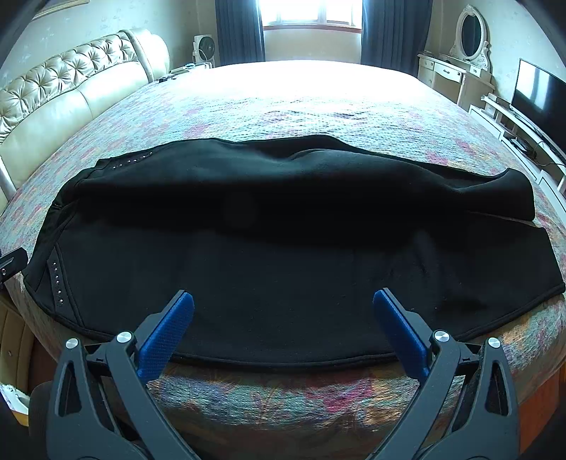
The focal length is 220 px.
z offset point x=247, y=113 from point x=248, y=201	21.3 centimeters
